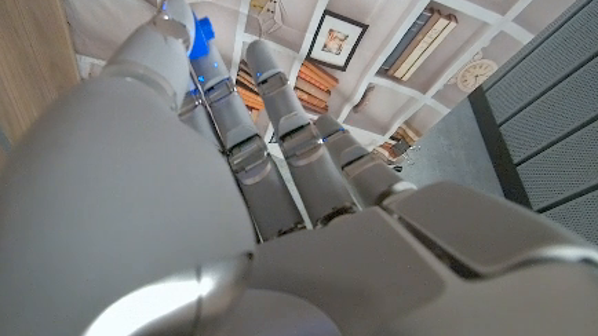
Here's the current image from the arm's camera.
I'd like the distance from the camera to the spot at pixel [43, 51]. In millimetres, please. Approx. 494 mm.
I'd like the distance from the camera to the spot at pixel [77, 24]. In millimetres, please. Approx. 568 mm.
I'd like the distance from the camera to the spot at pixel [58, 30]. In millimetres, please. Approx. 522 mm.
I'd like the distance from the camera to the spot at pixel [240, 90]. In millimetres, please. Approx. 746 mm.
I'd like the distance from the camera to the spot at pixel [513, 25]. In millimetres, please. Approx. 606 mm.
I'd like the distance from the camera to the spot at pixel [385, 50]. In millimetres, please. Approx. 654 mm.
